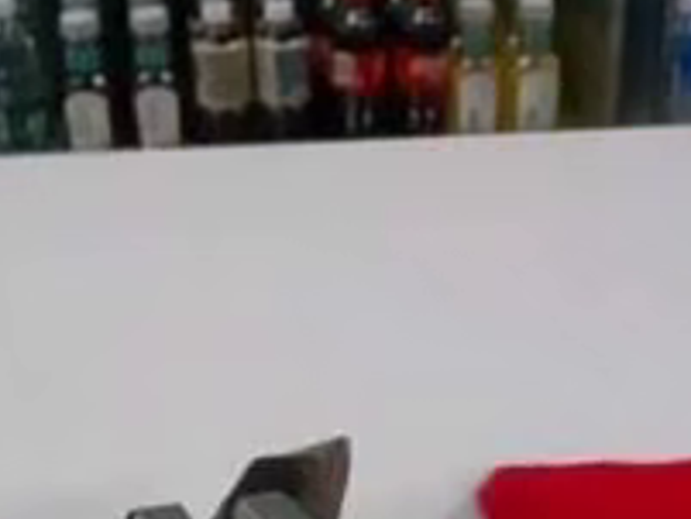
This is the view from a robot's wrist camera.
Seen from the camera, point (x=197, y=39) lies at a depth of 1.3 metres.
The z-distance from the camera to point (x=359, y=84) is 1.3 metres.
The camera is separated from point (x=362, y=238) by 0.4 metres.
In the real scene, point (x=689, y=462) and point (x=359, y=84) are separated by 1.0 metres, point to point.
